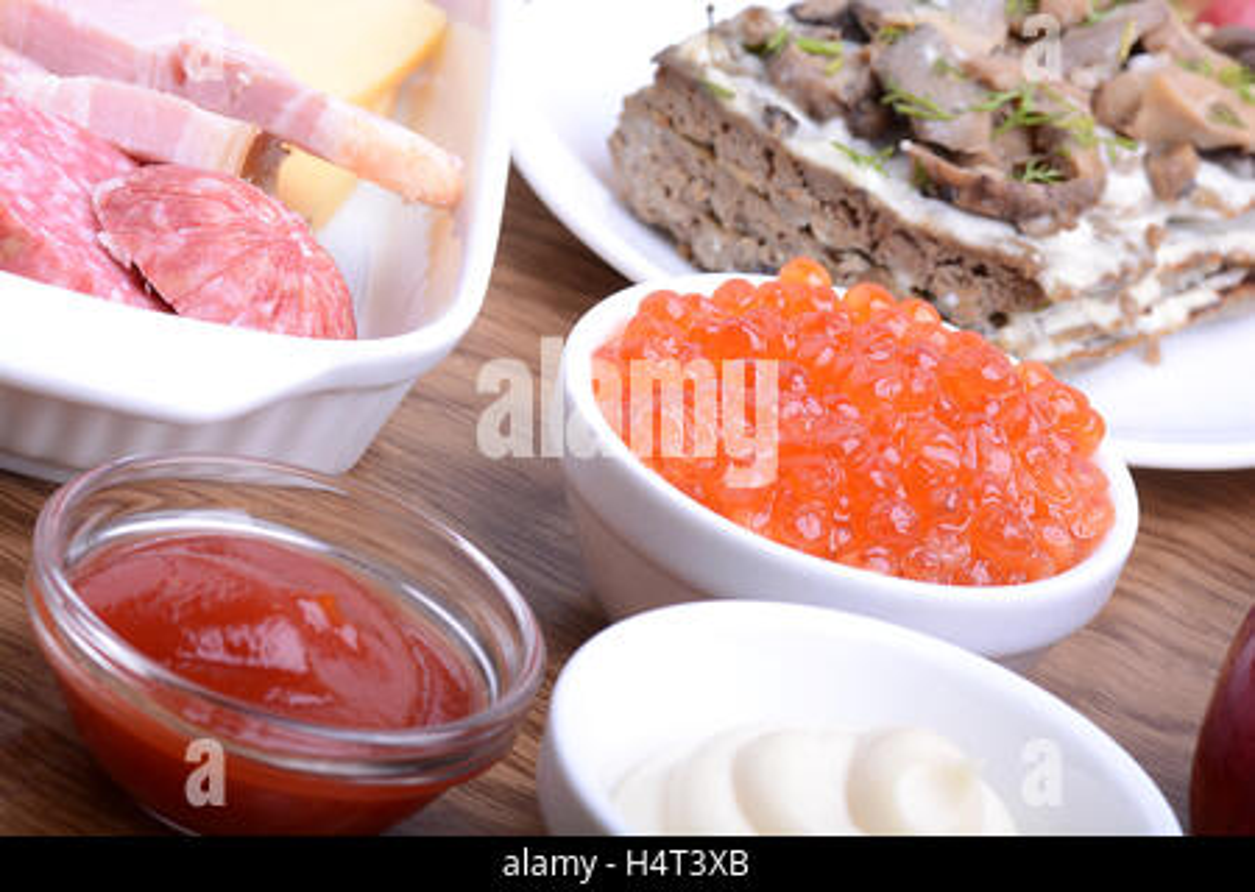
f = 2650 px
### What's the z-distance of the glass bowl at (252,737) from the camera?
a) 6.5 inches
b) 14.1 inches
b

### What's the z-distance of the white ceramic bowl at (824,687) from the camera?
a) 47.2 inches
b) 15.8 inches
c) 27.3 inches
b

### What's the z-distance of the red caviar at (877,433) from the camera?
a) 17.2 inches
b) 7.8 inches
a

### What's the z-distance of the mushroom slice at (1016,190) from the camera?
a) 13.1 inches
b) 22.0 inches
b

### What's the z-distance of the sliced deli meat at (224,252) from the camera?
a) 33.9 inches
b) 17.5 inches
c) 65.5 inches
b

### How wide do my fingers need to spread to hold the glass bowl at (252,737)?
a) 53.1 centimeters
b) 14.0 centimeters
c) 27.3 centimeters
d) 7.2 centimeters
d

